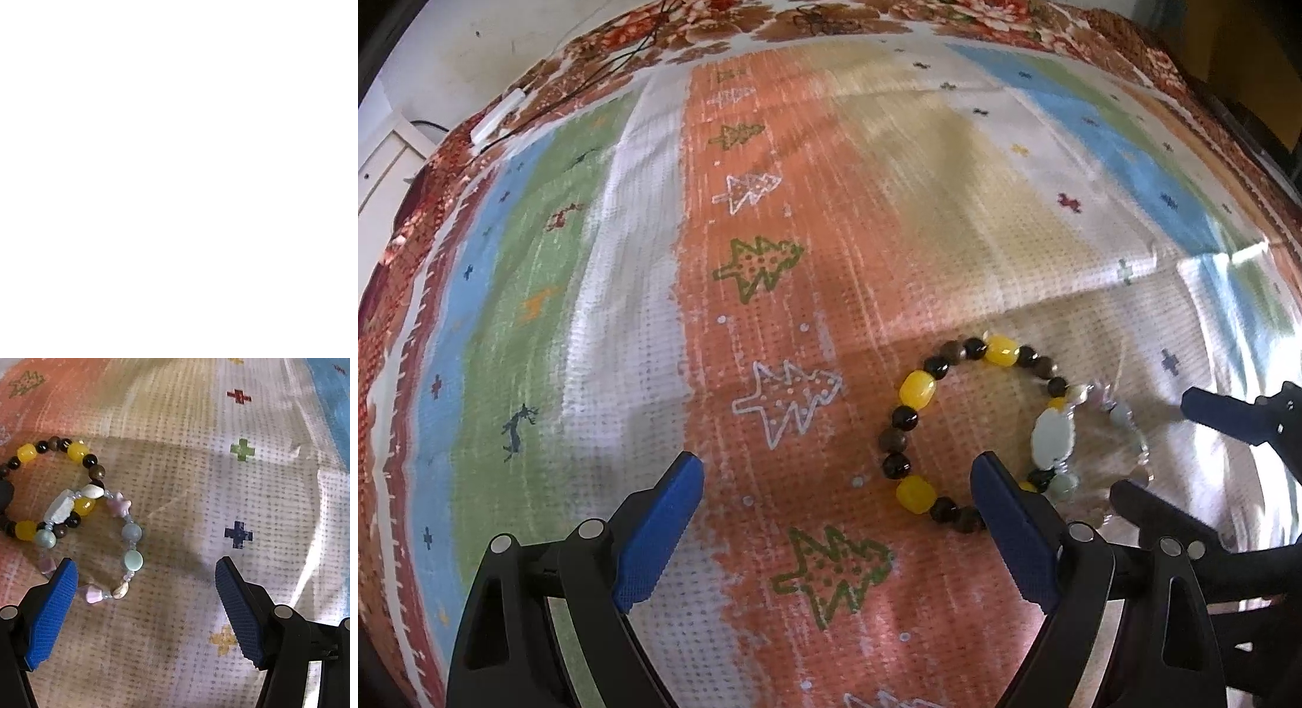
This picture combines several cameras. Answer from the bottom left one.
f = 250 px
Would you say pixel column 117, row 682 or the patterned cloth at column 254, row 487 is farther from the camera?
The patterned cloth at column 254, row 487.
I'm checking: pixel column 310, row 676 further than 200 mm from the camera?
No.
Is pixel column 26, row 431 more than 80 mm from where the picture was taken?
Yes.
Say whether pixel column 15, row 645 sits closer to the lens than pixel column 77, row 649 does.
Yes.
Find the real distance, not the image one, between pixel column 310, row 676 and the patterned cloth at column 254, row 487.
122 mm.
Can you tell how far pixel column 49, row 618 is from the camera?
81 mm.
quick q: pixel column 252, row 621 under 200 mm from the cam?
Yes.
